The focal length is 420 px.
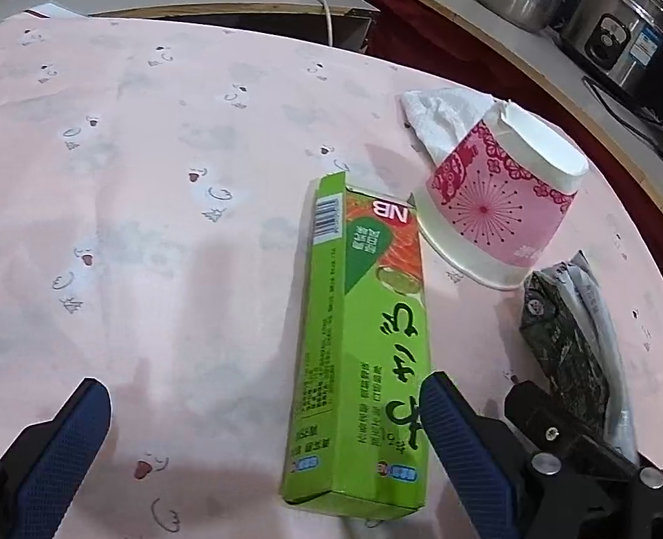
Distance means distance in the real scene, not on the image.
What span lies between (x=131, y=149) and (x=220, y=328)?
0.400 ft

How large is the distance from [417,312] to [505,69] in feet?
1.724

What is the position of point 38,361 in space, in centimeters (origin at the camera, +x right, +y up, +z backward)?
(-11.0, -3.7, -13.1)

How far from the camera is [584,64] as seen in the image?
66.3 cm

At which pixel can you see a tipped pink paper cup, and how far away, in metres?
(501,199), 0.202 metres

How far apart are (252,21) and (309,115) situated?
1.057 ft

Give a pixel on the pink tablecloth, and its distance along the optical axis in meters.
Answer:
(20, 226), 0.160 meters

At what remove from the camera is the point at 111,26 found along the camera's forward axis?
0.968ft

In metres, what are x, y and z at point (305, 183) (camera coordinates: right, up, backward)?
(-0.014, 0.048, -0.235)

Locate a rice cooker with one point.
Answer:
[625, 27]

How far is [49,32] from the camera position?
26.8 centimetres

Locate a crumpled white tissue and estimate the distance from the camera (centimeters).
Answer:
(439, 116), 30.0 centimeters

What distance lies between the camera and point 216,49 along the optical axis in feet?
1.005

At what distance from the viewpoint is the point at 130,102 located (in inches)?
9.27

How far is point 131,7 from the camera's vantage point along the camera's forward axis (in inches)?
14.64

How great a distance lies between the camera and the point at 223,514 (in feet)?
0.409

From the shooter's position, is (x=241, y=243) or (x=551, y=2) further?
(x=551, y=2)

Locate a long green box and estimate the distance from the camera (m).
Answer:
[364,350], 0.151 m

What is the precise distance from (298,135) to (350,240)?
4.23 inches

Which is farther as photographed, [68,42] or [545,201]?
[68,42]

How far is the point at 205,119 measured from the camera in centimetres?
24.4

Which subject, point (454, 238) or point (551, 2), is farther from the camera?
point (551, 2)
